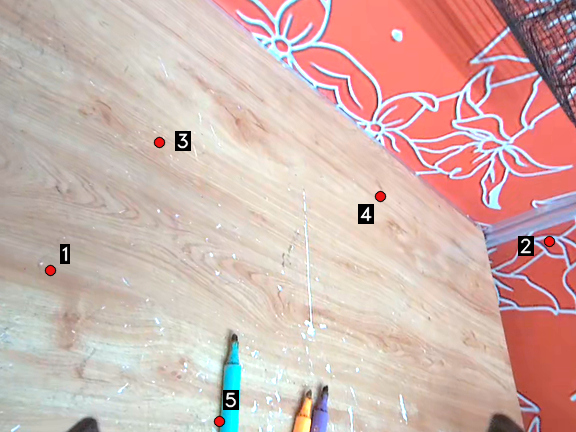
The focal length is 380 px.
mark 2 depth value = 87 cm
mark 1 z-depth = 28 cm
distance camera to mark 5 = 32 cm
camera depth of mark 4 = 64 cm
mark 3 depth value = 39 cm
